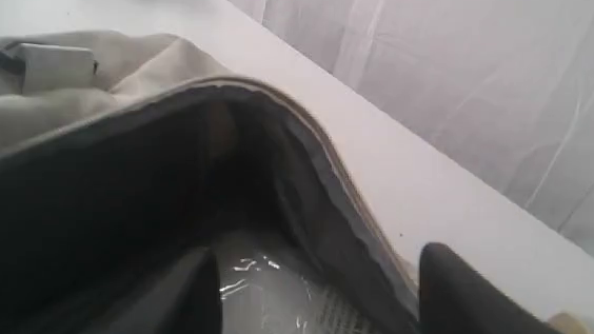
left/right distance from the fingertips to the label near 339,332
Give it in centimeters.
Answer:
Right 1.7 cm.
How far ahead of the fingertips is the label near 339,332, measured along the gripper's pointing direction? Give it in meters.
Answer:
0.147 m.
